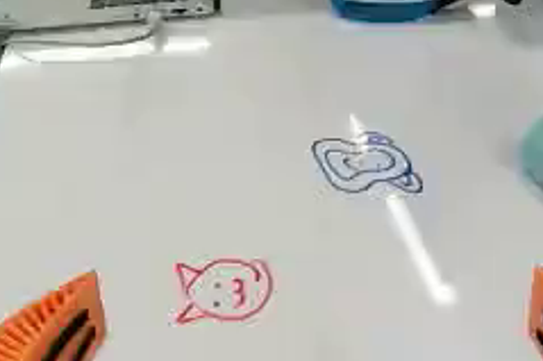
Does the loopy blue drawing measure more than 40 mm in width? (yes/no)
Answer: yes
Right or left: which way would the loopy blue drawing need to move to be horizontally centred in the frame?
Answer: left
